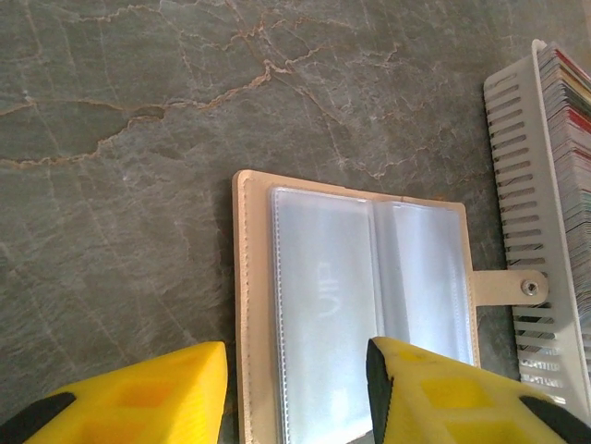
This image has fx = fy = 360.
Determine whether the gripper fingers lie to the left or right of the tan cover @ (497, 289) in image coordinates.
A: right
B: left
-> B
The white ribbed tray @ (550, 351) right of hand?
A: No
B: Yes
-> B
